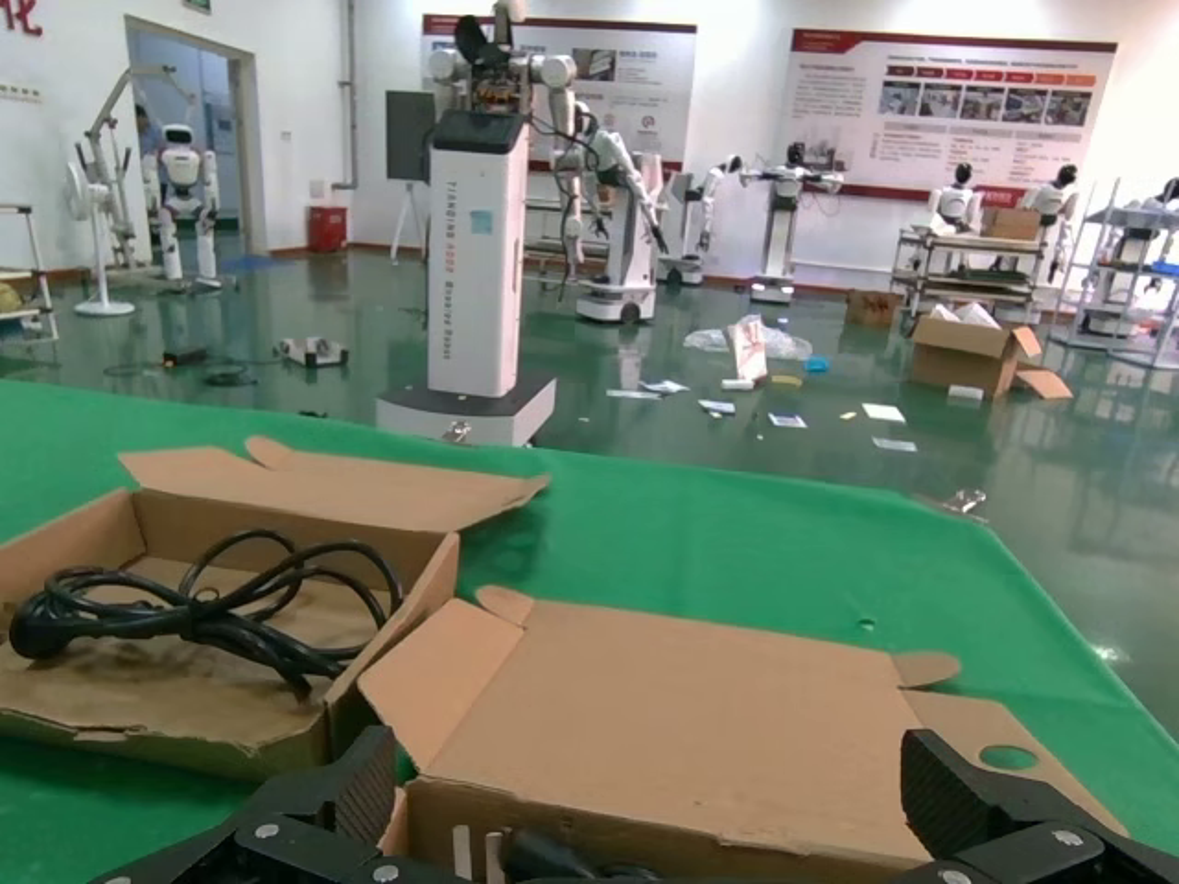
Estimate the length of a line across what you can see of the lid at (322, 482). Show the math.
Actual size ≈ 30.7 cm
Edge pixels: (120, 456), (511, 508)
Size in the image = √((511 − 120)² + (508 − 456)²) = 394 px
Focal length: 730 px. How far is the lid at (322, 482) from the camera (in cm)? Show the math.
Depth = focal length × actual size ÷ size in the image = 730 × 30.7 ÷ 394 = 56.9 cm
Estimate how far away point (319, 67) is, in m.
6.308
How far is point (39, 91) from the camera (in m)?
4.508
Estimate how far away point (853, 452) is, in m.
3.200
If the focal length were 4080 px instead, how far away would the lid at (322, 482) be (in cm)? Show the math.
Depth = focal length × actual size ÷ size in the image = 4080 × 30.7 ÷ 394 = 317.9 cm
